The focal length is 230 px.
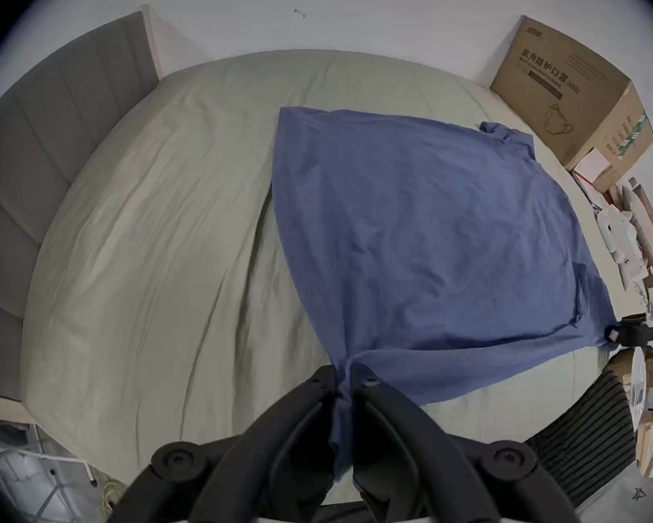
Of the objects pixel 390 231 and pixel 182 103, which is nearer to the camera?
pixel 390 231

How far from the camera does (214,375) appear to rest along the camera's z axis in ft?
0.56

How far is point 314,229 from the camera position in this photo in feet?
0.70

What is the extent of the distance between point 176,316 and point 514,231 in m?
0.43

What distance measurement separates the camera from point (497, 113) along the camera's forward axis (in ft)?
1.72

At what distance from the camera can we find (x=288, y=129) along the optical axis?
31.6 cm

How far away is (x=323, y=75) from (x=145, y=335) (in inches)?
25.78

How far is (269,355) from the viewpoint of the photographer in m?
0.18

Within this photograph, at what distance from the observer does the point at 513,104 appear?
63.0 centimetres

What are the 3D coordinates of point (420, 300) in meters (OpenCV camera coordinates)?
(0.083, 0.034, 0.189)

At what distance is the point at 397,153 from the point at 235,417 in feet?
1.22

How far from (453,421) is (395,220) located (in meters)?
0.21

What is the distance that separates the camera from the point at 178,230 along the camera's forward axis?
236 millimetres

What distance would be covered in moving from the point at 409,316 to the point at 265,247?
15.3cm

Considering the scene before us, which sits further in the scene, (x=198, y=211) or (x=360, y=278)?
(x=198, y=211)

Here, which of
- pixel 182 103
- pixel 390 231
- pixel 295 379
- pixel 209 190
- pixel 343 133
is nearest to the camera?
pixel 295 379

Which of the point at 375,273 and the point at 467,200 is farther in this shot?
the point at 467,200

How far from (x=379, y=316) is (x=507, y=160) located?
0.45 m

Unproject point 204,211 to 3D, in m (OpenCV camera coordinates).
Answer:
(-0.147, -0.062, 0.249)

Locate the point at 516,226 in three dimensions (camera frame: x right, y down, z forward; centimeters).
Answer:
(28.2, -5.7, 26.4)

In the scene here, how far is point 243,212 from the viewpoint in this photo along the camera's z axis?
0.25 m

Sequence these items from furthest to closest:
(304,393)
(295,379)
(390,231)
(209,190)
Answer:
(209,190), (390,231), (295,379), (304,393)

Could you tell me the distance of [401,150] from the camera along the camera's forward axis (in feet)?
1.01
